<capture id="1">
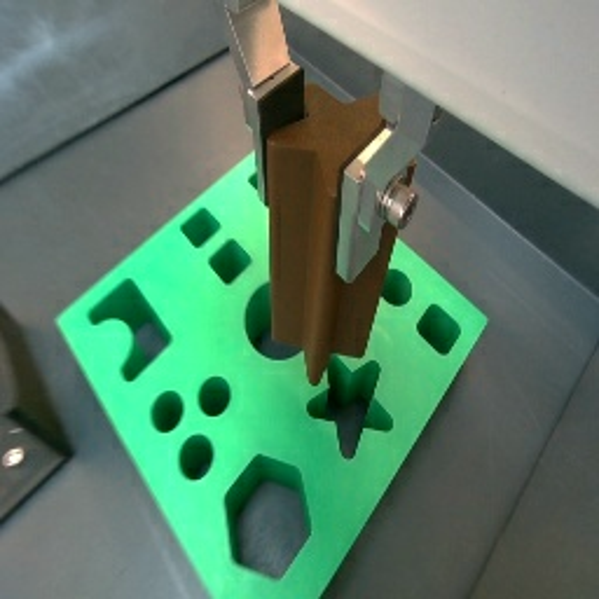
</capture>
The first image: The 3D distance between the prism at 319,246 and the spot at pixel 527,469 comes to 0.247 m.
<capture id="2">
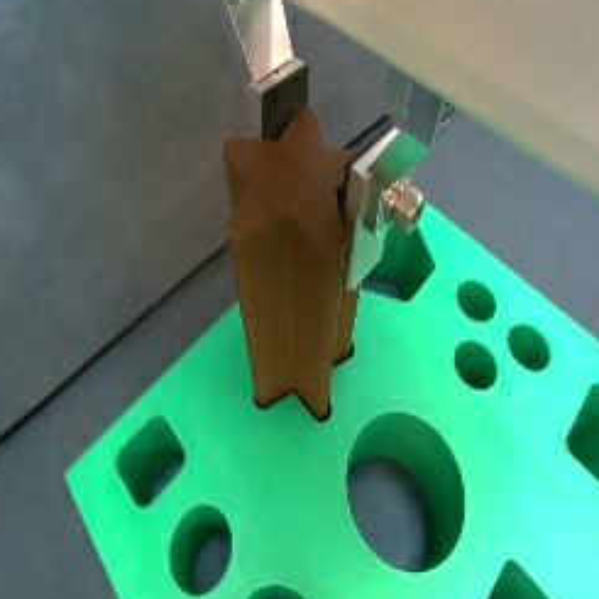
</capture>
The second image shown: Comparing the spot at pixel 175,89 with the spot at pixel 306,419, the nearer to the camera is the spot at pixel 306,419.
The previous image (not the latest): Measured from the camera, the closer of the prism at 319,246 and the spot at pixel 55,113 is the prism at 319,246.
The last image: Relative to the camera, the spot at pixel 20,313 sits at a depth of 0.231 m.
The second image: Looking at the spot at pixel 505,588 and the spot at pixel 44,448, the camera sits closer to the spot at pixel 505,588.
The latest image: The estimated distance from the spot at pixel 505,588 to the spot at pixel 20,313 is 0.289 m.
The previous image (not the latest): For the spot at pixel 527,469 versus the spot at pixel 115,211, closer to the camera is the spot at pixel 527,469.
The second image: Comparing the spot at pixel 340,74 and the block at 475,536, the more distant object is the spot at pixel 340,74.
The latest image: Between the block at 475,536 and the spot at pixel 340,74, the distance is 0.309 m.
